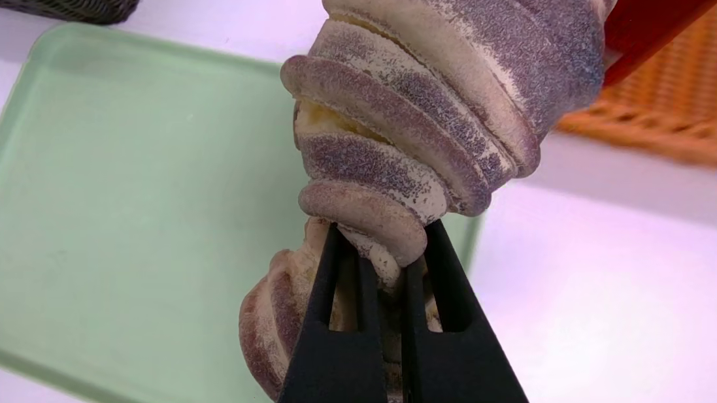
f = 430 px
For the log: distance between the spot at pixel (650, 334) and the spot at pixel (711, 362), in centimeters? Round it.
roughly 4 centimeters

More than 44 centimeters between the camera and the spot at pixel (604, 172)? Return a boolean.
false

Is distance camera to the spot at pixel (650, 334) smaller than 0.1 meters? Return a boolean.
false

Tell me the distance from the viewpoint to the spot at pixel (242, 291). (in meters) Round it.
Maybe 0.29 meters.

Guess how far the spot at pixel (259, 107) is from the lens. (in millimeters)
It's about 327 millimeters away.

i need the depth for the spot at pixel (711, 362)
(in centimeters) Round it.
Approximately 26 centimeters.

